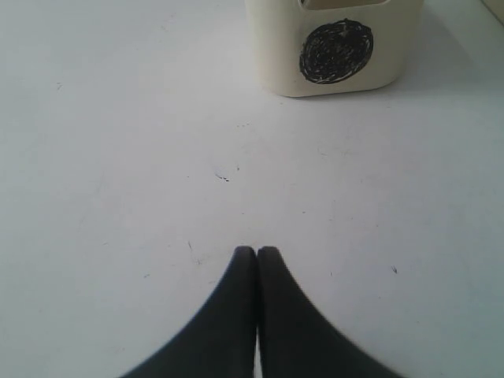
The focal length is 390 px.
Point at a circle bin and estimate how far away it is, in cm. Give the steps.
Location: (335, 47)
Edges: (254, 48), (408, 48)
Size in the image = 408 - 254 = 154 px
Real size ≈ 14.5 cm
Depth = focal length * real size / size in the image = 390 * 14.5 / 154 = 36.7 cm
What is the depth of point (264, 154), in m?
0.339
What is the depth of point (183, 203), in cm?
30.4
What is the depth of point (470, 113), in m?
0.363
